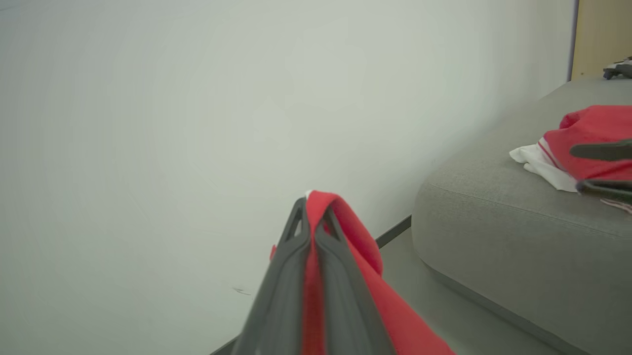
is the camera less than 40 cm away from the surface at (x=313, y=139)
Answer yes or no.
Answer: No
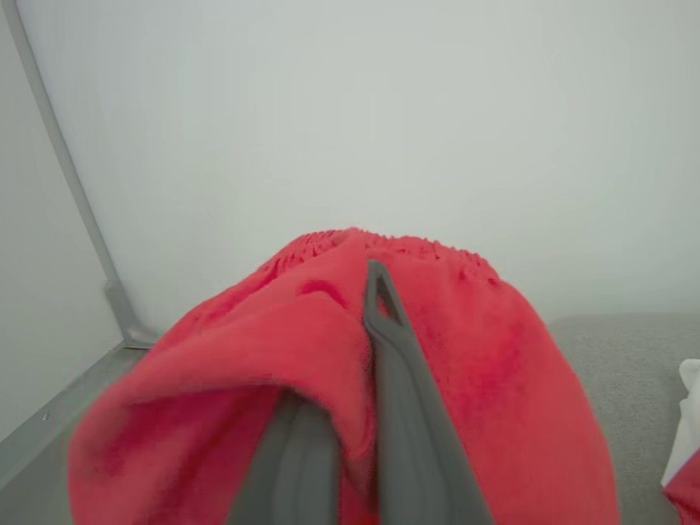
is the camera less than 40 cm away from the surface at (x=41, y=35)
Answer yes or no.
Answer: No
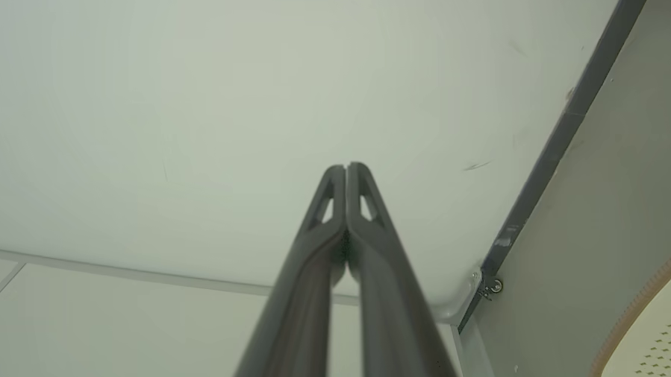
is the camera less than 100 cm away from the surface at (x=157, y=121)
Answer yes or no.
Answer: Yes
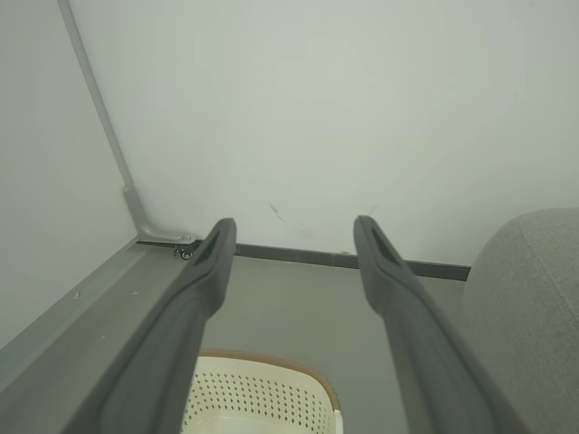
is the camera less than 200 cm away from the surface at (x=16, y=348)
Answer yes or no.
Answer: Yes
